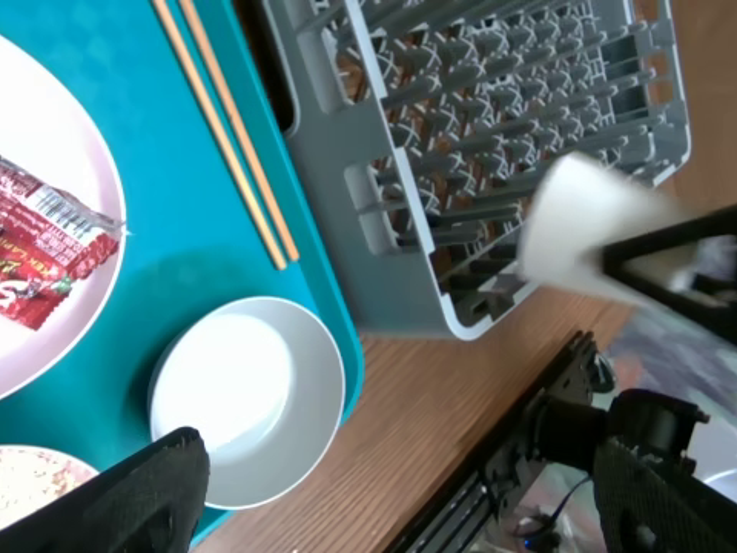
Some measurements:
For this image, determine the depth of point 555,466.
Answer: 47.0 centimeters.
Which is farther away in this picture, point 111,132 or point 42,460?
Answer: Point 111,132.
From the camera, how far is point 522,341?
Answer: 53.3 centimeters.
Which of the two, point 403,33 or point 31,415, is further from the camera?
Answer: Point 403,33.
Now find how far point 522,341 is from point 111,132.
Answer: 42.4 centimeters.
What distance separates point 555,466 from point 31,415?
Answer: 42.3 centimeters.
Work out how far point 123,429 is from the camera's viewpoint.
Answer: 29.2 centimeters.
